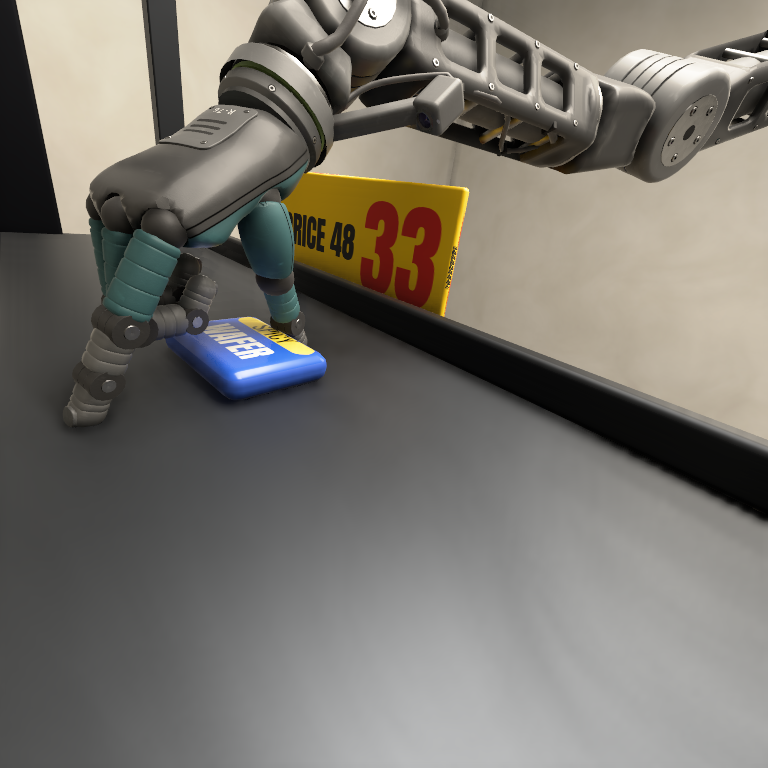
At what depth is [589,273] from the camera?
2.436m

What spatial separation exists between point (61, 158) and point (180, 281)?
2.034 m

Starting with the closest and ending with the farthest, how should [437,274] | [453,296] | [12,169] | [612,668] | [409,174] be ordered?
[612,668]
[437,274]
[12,169]
[409,174]
[453,296]

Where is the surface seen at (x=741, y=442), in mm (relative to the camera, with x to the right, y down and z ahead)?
(161, 26, 177)

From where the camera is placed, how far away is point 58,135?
5.154ft

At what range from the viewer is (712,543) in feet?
0.509

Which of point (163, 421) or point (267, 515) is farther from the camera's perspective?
point (163, 421)

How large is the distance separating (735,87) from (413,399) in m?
0.460

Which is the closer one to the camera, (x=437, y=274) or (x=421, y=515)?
(x=421, y=515)

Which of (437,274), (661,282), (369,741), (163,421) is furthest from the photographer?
(661,282)

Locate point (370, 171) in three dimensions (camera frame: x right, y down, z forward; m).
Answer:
(-0.088, -1.388, 2.563)

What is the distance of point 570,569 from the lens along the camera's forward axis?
13.4 centimetres

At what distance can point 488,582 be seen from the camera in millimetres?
125

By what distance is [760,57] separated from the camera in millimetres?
408

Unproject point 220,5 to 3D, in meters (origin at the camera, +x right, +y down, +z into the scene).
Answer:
(-0.725, -1.678, 1.739)

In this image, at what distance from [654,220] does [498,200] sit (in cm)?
101.5

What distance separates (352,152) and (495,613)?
2765mm

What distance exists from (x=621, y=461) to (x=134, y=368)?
27.1cm

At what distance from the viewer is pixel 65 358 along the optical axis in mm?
225

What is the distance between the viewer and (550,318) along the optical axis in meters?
2.673

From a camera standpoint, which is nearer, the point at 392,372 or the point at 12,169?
the point at 392,372

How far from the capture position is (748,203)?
6.100 feet

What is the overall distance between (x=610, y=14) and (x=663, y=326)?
5.596 ft
